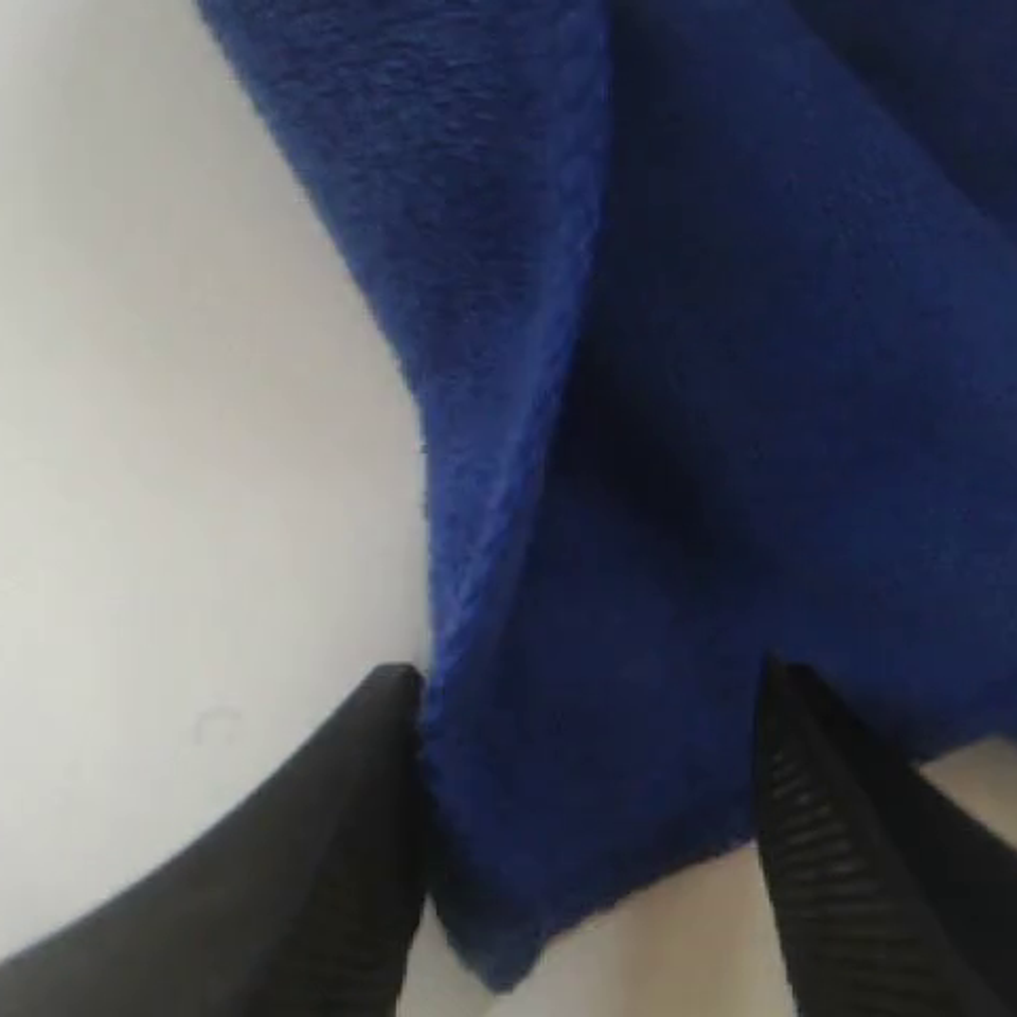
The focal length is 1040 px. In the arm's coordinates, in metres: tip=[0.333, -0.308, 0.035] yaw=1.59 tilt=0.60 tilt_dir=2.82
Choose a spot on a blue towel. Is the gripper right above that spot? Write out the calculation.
Blue towel: at (823, 327)
Going straight down, the gripper lands at: (573, 735)
Gap right in the picture ≈ 0.027 m
Gap up in the picture ≈ 0.048 m
Picture right, in the arm's axes = (cos(yaw), sin(yaw)) = (cos(1.59), sin(1.59)) = (-0.019, 1.000)
Picture up, in the arm's axes = (-sin(yaw), cos(yaw)) = (-1.000, -0.019)
Move = gap right × picture right + gap up × picture up = 0.027 × (-0.019, 1.000) + 0.048 × (-1.000, -0.019) = (-0.049, 0.026) m
New position = tip + move = (0.333, -0.308) + (-0.049, 0.026) = (0.284, -0.282) m
Length of the move = √((-0.049)² + 0.026²) = 0.055 m
Lined up (within 0.02 m)? 0.055 ≥ 0.02, so no
